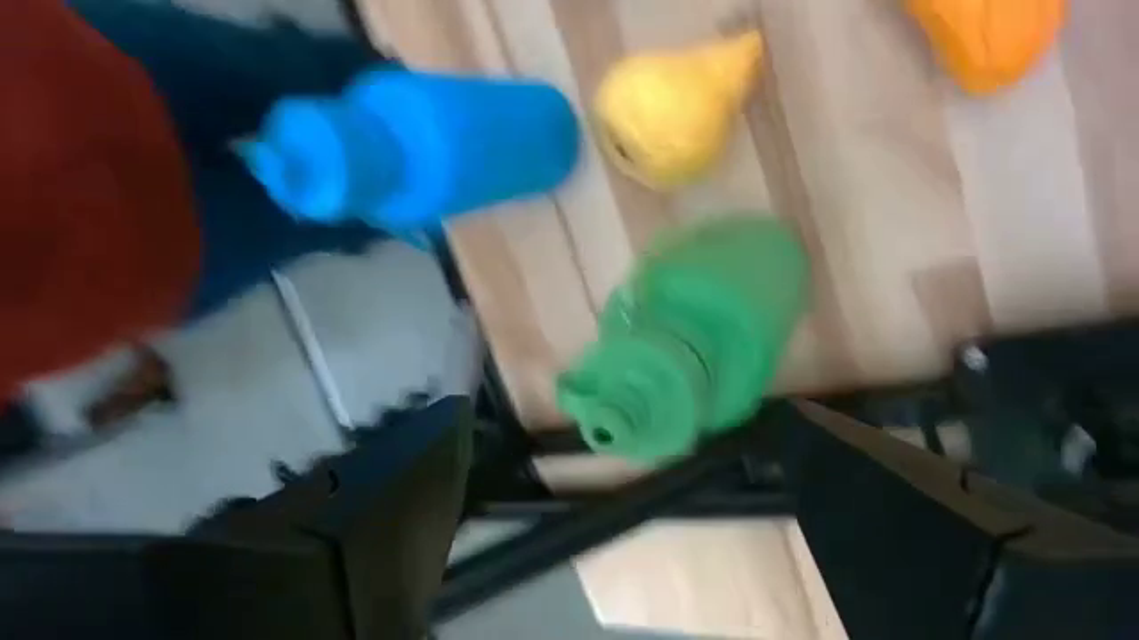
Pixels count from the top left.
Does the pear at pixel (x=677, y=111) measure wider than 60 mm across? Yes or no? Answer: yes
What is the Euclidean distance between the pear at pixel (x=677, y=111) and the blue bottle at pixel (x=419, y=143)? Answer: 0.119 m
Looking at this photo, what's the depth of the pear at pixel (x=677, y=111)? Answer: 0.270 m
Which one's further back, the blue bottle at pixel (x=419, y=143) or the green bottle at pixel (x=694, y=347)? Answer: the blue bottle
